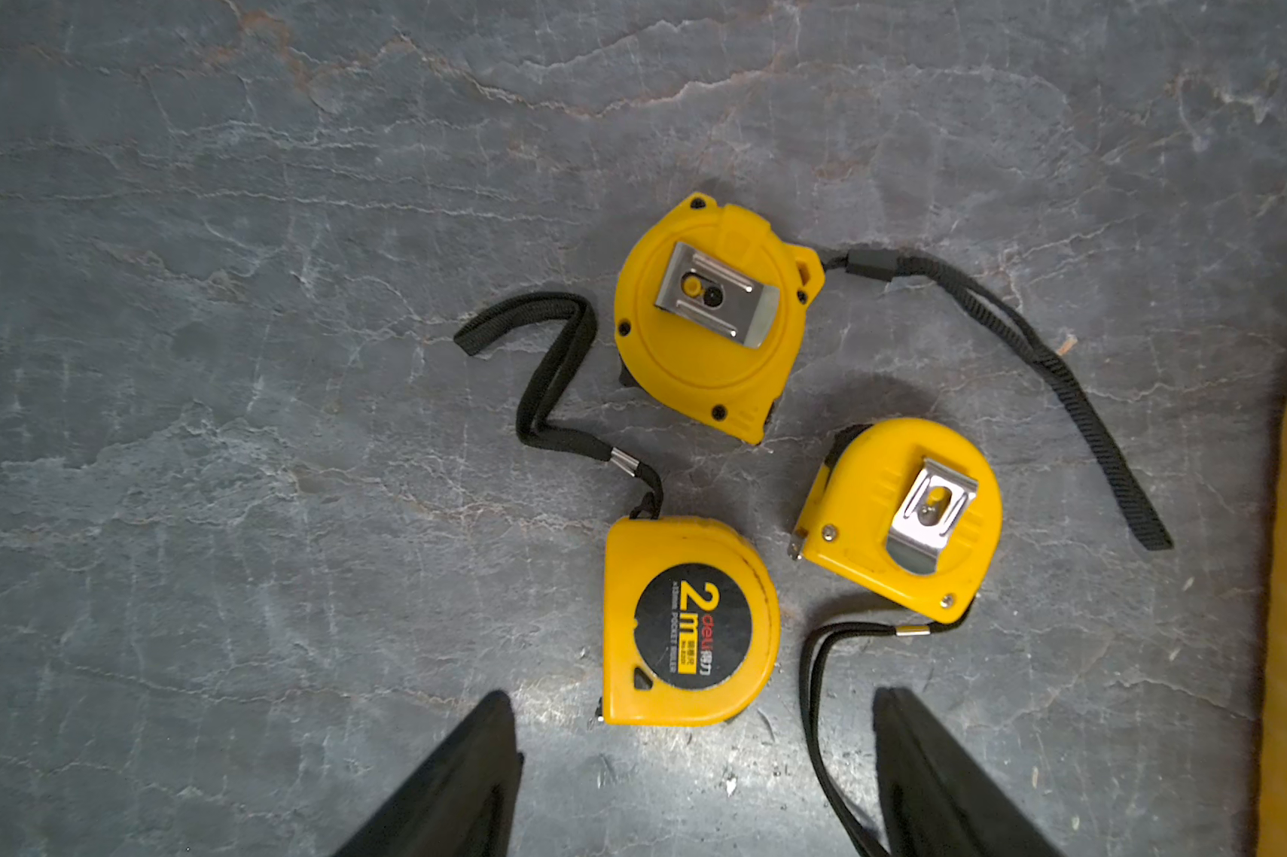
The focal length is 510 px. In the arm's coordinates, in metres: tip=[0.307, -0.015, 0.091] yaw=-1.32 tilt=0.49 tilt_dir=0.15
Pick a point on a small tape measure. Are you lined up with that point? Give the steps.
Small tape measure: at (901, 521)
Going straight down, the gripper lands at: (679, 622)
Offset right in the picture ≈ 0.069 m
Offset up in the picture ≈ 0.028 m
Picture right, in the arm's axes = (cos(yaw), sin(yaw)) = (cos(-1.32), sin(-1.32)) = (0.248, -0.969)
Picture up, in the arm's axes = (-sin(yaw), cos(yaw)) = (0.969, 0.248)
Move = offset right × picture right + offset up × picture up = 0.069 × (0.248, -0.969) + 0.028 × (0.969, 0.248) = (0.044, -0.060) m
Target = tip + move = (0.307, -0.015) + (0.044, -0.060) = (0.351, -0.075) m
Length of the move = √(0.044² + (-0.060)²) = 0.074 m
Lined up (within 0.02 m)? 0.074 ≥ 0.02, so no
